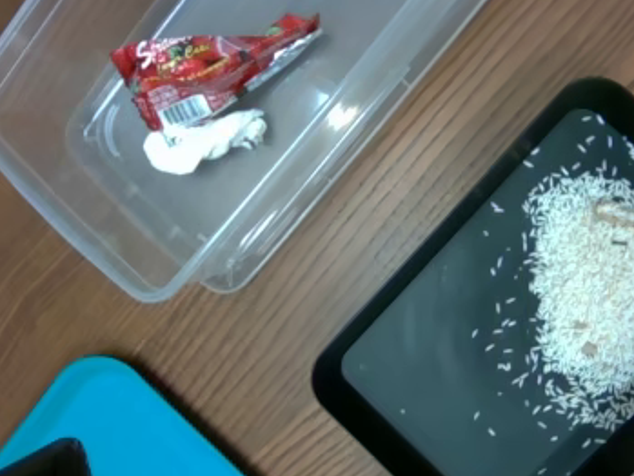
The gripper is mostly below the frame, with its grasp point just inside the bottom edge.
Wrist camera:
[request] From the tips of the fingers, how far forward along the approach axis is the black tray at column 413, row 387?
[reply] 269 mm.
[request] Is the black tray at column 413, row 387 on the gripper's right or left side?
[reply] Right.
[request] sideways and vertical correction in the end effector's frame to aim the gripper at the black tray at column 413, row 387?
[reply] 29 mm to the right, 185 mm down.
